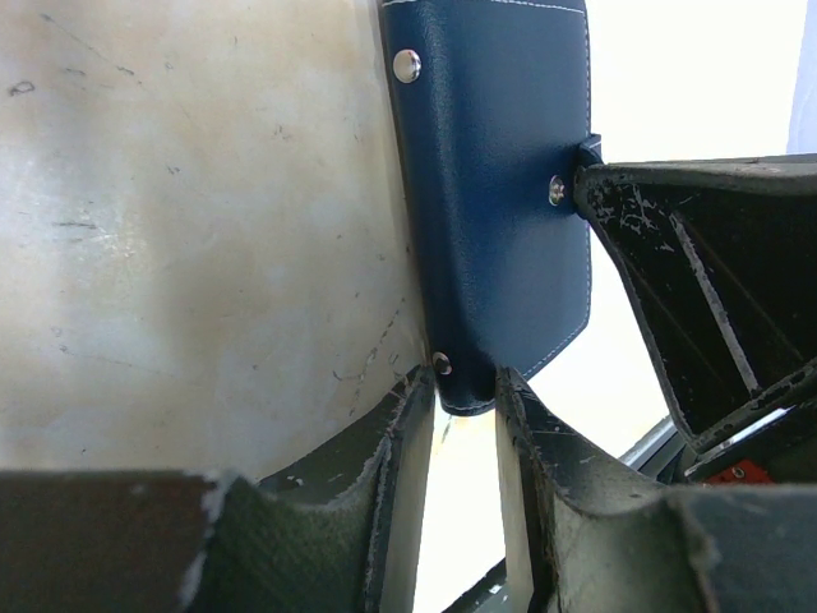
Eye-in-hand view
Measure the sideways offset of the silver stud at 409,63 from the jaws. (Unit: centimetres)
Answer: left 1.0
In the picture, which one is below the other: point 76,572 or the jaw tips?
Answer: point 76,572
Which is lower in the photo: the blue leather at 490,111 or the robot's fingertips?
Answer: the robot's fingertips
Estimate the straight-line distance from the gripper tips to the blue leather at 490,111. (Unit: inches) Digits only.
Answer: 2.7
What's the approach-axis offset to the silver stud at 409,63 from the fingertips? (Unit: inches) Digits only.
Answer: 1.4
